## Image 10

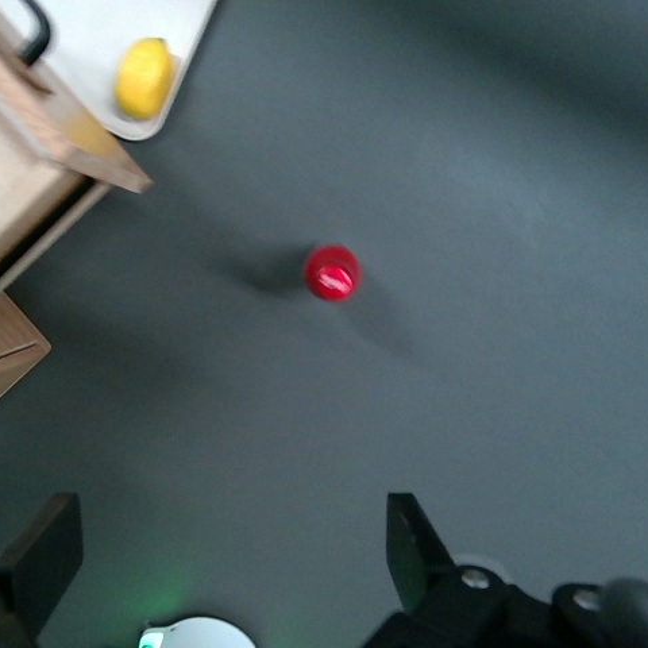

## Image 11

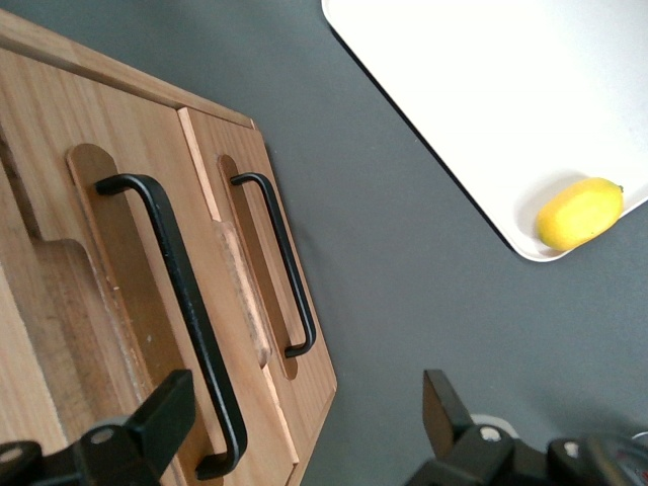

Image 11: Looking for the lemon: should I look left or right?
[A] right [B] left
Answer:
A
